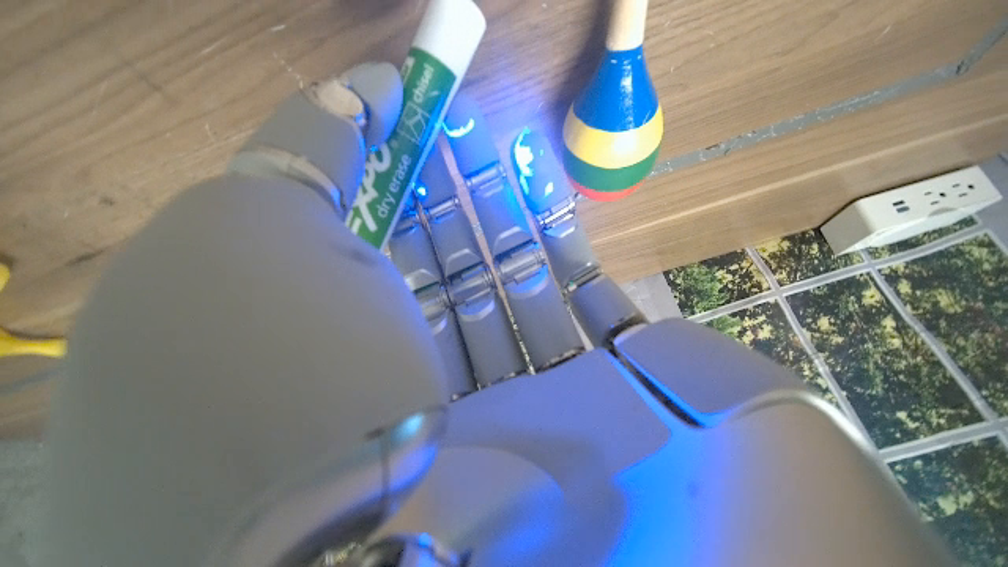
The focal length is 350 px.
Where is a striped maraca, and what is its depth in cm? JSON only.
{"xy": [613, 109], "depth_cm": 17.6}
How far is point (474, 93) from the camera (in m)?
0.197
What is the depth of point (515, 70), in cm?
18.9
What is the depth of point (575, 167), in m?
0.205
